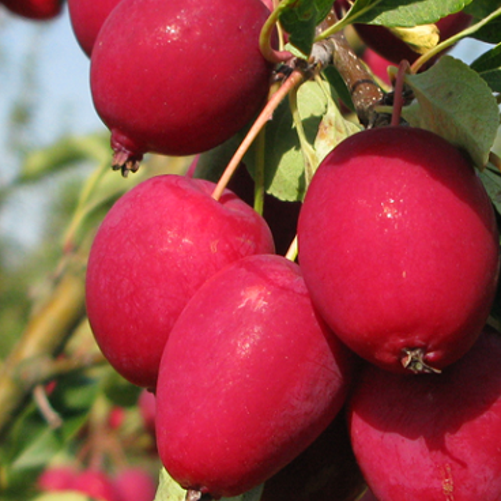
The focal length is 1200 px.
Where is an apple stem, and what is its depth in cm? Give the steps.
Pixel: (256, 130)
Endpoints: (211, 196), (298, 70)
Span in the image = √((298 − 211)² + (196 − 70)²) = 153 px
Real span ≈ 2.6 cm
Distance = focal length × real span / span in the image = 1200 × 2.6 / 153 = 20.4 cm
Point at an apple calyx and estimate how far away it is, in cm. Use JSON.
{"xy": [415, 361], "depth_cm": 17.5}
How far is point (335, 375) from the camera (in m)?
0.186
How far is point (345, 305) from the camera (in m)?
0.175
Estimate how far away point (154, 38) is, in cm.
19.1
